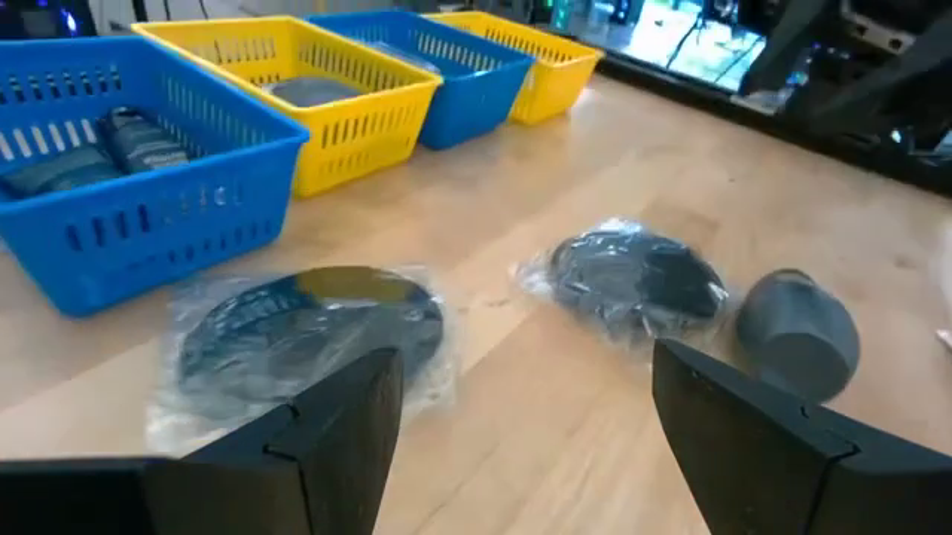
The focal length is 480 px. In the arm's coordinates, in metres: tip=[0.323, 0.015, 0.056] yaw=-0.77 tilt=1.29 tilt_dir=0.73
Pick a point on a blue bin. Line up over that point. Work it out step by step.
Blue bin: at (107, 238)
Going straight down, the gripper lands at: (464, 503)
Error right in the picture ~ -0.135 m
Error up in the picture ~ 0.064 m
Picture right, in the arm's axes = (cos(yaw), sin(yaw)) = (cos(-0.77), sin(-0.77)) = (0.718, -0.696)
Picture up, in the arm's axes = (-sin(yaw), cos(yaw)) = (0.696, 0.718)
Move = error right * picture right + error up * picture up = -0.135 * (0.718, -0.696) + 0.064 * (0.696, 0.718) = (-0.052, 0.140) m
Target = tip + move = (0.323, 0.015) + (-0.052, 0.140) = (0.271, 0.155) m
Length of the move = sqrt((-0.052)**2 + 0.140**2) = 0.149 m
Lined up to begin with (within 0.02 m)? 0.149 >= 0.02, so no
